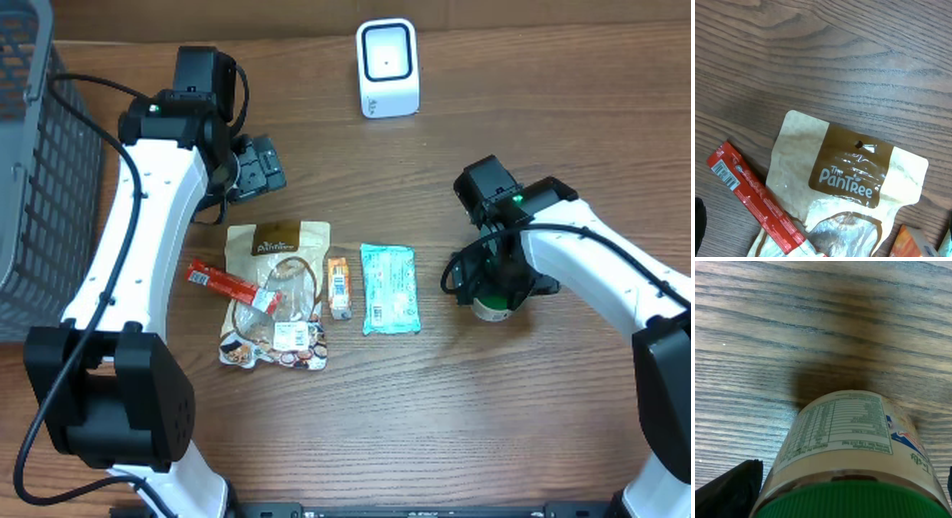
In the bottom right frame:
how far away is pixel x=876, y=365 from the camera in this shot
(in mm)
108

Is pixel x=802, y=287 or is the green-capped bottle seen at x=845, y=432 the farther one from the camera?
pixel x=802, y=287

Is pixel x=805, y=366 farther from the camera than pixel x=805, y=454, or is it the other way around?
pixel x=805, y=366

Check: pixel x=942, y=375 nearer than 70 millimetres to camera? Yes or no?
No.

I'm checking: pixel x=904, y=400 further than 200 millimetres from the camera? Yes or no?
No.

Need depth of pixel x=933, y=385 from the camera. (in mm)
108

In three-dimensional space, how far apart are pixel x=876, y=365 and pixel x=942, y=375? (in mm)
33

